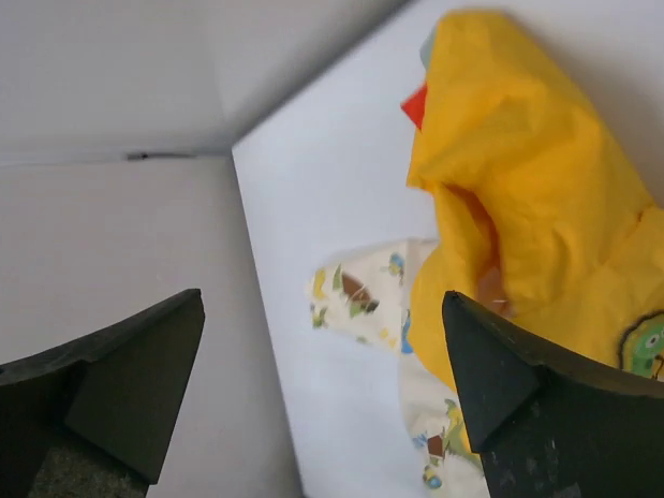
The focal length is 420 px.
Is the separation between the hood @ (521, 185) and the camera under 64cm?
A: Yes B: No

A: Yes

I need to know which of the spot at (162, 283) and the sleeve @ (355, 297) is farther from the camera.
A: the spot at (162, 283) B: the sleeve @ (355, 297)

A: the spot at (162, 283)

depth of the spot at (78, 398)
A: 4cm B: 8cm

B: 8cm

